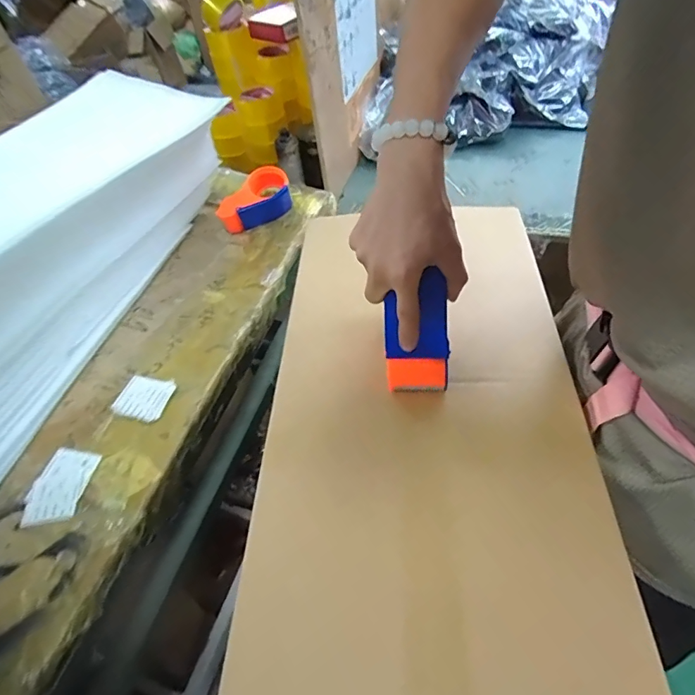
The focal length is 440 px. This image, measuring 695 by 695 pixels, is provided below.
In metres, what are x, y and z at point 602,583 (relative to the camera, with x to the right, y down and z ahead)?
(0.212, 0.196, 0.370)

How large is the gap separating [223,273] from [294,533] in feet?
1.721

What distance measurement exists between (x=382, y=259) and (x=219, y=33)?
37.51 inches

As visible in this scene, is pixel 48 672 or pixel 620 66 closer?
pixel 620 66

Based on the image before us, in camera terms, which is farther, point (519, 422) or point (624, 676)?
point (519, 422)

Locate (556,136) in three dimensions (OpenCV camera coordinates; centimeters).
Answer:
(54.4, -54.8, 112.7)

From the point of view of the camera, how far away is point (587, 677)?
335mm

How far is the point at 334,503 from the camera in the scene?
1.532 ft

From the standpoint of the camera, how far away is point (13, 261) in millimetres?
530

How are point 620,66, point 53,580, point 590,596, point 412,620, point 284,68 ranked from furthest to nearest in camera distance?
1. point 284,68
2. point 53,580
3. point 412,620
4. point 590,596
5. point 620,66

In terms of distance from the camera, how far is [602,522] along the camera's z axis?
15.61 inches

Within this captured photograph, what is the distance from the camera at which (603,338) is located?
418mm

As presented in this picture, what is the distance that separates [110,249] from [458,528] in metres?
0.628

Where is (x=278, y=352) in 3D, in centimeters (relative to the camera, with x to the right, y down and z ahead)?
(-13.5, 0.9, 85.9)

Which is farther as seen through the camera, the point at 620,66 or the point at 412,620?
the point at 412,620

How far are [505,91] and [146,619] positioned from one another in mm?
1346

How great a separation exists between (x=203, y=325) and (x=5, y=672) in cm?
47.3

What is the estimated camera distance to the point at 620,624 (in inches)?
13.64

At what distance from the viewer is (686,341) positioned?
0.301 m

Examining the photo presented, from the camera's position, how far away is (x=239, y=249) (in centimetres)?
86.8

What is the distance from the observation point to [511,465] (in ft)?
1.480

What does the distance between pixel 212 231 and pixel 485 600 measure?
2.618 feet

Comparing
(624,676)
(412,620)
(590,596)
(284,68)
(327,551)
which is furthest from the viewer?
(284,68)
